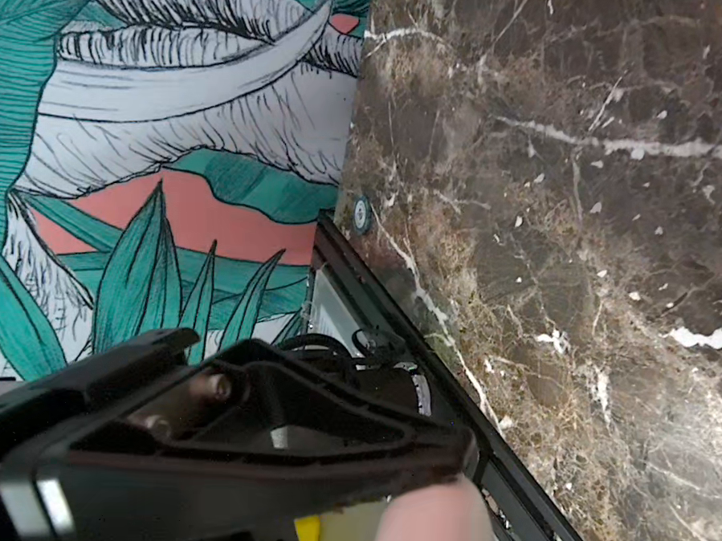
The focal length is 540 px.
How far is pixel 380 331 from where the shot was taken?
20.82 inches

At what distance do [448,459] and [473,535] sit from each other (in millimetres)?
15

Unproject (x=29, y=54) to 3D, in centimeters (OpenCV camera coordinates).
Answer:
(-27.5, -16.8, 56.9)

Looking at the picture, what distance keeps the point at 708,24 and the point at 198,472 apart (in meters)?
0.271

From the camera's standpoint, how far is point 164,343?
0.164 meters

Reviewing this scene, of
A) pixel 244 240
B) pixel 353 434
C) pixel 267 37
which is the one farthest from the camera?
pixel 244 240

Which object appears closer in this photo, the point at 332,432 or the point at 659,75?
the point at 332,432

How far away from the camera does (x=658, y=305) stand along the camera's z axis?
25.1cm

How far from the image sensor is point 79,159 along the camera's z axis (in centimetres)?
61.5

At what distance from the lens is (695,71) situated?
0.792 feet

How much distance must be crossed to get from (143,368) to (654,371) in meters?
0.228

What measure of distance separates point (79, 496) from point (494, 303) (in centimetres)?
30.4

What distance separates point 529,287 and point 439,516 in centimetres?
26.5

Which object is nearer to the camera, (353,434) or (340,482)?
(340,482)

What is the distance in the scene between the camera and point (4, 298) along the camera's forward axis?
0.646 m

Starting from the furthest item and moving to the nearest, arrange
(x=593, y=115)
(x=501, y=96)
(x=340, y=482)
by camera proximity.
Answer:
(x=501, y=96) > (x=593, y=115) > (x=340, y=482)

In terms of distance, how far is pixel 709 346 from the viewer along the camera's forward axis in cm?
22.3

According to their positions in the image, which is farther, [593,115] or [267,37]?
[267,37]

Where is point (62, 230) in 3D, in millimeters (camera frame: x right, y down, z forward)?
(-290, -31, 635)

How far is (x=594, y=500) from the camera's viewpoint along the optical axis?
282mm

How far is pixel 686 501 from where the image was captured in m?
0.228

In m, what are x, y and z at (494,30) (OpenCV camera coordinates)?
(0.097, -0.157, 0.391)

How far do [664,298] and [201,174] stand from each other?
52.5 centimetres
